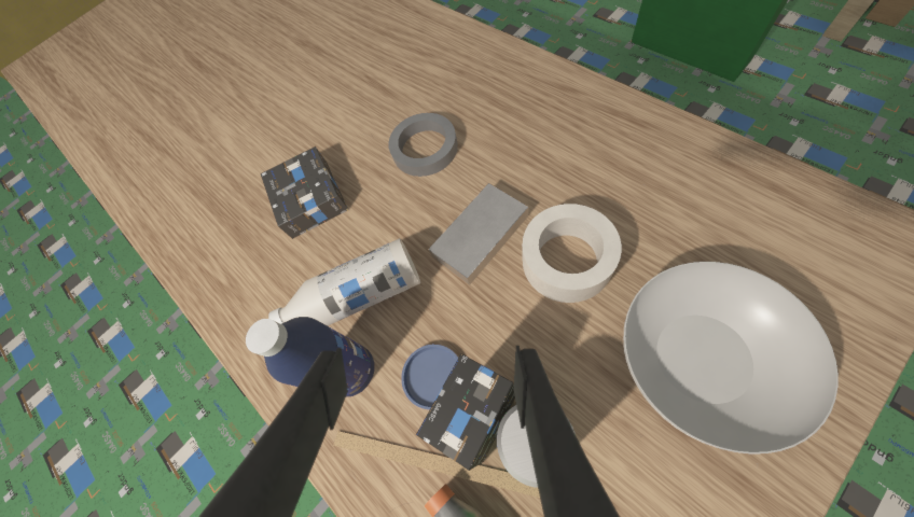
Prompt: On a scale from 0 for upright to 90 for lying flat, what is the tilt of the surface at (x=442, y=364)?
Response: about 90 degrees

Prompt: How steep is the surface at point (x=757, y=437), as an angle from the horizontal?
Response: about 51 degrees

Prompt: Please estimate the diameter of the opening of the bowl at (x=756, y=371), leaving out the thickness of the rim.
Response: about 18.6 cm

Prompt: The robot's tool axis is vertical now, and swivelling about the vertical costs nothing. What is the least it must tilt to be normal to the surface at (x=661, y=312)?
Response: about 33 degrees

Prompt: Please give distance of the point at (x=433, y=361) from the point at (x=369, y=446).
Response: about 12.1 cm

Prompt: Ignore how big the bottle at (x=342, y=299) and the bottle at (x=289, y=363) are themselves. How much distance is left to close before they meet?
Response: about 2.4 cm

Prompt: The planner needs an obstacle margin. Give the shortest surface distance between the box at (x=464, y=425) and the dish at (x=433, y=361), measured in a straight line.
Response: about 0.6 cm

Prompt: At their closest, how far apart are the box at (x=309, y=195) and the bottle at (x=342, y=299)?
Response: about 10.5 cm

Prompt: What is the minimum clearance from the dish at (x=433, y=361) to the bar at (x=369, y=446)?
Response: about 4.4 cm

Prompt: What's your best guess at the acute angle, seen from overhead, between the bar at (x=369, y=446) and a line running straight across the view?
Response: about 12 degrees

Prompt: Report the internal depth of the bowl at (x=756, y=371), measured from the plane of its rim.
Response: about 5.0 cm

